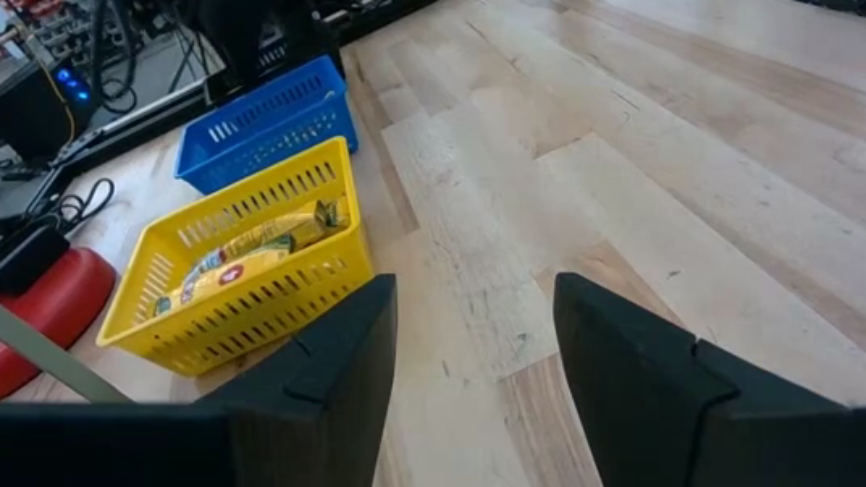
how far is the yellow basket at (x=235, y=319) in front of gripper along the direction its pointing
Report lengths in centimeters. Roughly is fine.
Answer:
Close to 15 cm.
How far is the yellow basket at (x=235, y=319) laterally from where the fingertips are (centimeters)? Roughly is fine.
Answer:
For the yellow basket at (x=235, y=319): 12 cm left.
